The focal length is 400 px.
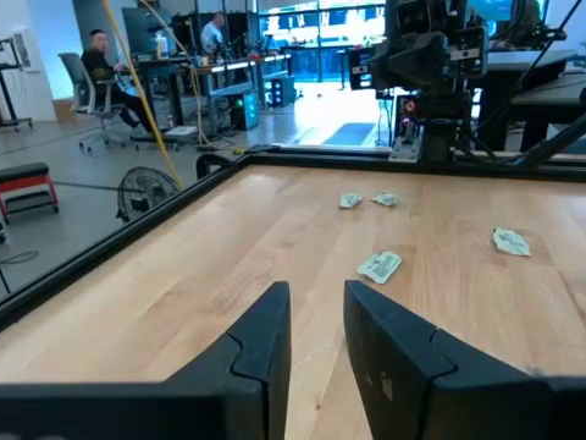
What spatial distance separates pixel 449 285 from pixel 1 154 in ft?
18.413

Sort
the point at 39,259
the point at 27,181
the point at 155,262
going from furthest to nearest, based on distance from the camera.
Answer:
the point at 27,181 → the point at 39,259 → the point at 155,262

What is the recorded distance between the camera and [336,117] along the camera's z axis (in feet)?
17.012

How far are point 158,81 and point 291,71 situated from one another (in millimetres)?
1616

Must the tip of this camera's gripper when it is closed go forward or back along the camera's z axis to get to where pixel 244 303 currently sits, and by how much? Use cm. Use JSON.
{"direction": "forward", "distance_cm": 27.4}

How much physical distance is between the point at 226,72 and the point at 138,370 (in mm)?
4795

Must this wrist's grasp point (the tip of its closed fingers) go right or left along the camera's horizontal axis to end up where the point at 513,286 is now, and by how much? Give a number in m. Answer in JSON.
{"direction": "right", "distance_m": 0.209}

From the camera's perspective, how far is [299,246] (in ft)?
1.595

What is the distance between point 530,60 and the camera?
1032 millimetres

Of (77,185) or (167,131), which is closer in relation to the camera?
(77,185)

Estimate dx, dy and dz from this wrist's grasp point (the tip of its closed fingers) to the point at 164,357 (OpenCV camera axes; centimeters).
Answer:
(-11.2, 9.3, 20.9)

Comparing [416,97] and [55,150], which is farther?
[55,150]

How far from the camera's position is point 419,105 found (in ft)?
2.246

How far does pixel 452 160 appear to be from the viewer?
0.717m

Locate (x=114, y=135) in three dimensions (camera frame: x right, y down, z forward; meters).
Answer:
(-2.359, -1.116, 5.113)

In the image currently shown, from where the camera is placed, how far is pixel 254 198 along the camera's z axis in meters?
0.640

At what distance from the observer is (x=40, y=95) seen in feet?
17.498

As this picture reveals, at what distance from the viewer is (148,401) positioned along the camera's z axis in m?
0.034

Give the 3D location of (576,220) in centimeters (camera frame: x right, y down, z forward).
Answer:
(36.5, 0.1, 51.8)

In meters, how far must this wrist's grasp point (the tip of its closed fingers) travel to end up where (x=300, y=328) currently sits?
0.248

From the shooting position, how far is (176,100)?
4682mm

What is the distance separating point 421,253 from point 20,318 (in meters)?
0.427

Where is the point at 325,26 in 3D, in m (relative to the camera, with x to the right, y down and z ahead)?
(0.379, -2.292, 4.709)

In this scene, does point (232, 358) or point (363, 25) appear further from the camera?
point (363, 25)

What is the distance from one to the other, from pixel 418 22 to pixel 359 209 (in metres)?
0.258

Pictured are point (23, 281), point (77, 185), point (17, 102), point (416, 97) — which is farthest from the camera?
point (17, 102)

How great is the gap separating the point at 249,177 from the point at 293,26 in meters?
4.517
